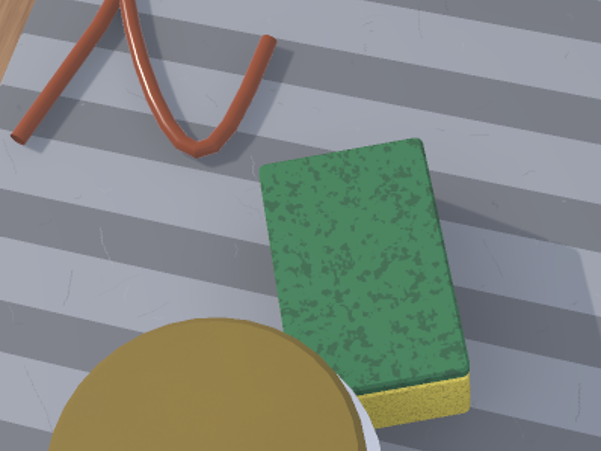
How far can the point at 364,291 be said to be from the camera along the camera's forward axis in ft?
1.62

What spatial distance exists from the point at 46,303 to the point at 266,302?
0.257ft

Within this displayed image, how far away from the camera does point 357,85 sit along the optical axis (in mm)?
575

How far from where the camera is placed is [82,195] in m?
0.56

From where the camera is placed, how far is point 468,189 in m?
0.55

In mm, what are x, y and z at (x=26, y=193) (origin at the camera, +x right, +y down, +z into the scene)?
(-100, -12, 568)

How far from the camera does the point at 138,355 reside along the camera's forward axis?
40.1cm

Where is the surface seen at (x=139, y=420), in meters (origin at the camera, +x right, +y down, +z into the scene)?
(-0.041, 0.050, 0.393)

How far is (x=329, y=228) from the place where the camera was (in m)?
0.50

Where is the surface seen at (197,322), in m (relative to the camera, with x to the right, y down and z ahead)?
(-0.027, 0.025, 0.404)

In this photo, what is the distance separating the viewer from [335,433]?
386mm

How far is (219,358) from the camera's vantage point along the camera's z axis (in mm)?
399

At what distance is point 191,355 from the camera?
0.40 metres
